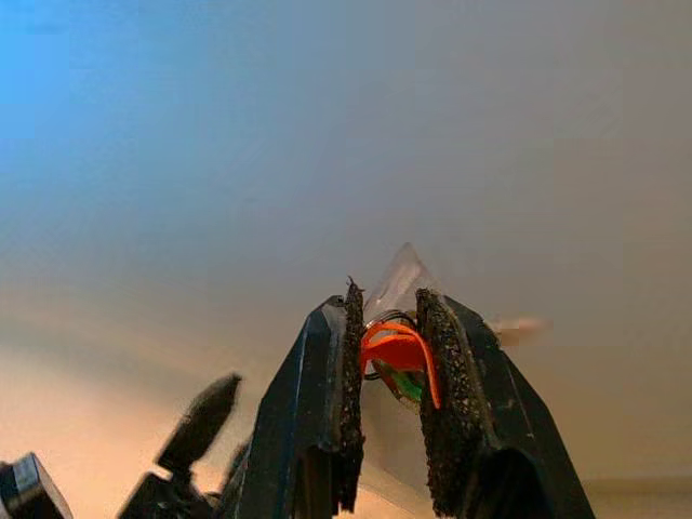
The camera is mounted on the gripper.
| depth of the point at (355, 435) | 7.1 centimetres. |
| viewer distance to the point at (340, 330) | 8.7 centimetres. |
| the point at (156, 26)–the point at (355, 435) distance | 20.8 centimetres. |
